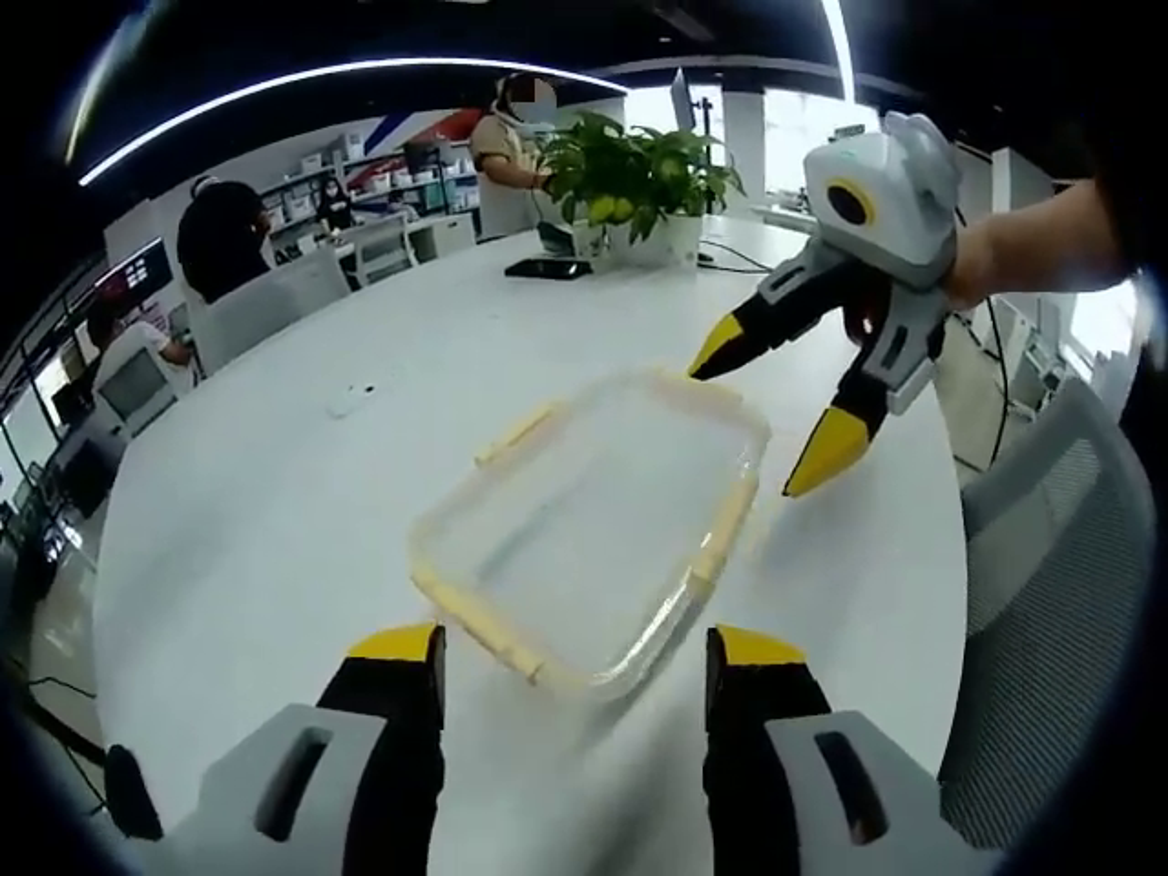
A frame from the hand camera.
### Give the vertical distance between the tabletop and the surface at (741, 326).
Around 10.5 centimeters

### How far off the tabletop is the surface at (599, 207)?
Around 13.0 centimeters

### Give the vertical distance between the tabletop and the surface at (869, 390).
Around 11.2 centimeters

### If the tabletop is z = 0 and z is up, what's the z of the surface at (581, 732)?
Around 0.0 centimeters

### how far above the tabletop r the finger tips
Around 6.9 centimeters

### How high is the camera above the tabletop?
Around 18.8 centimeters

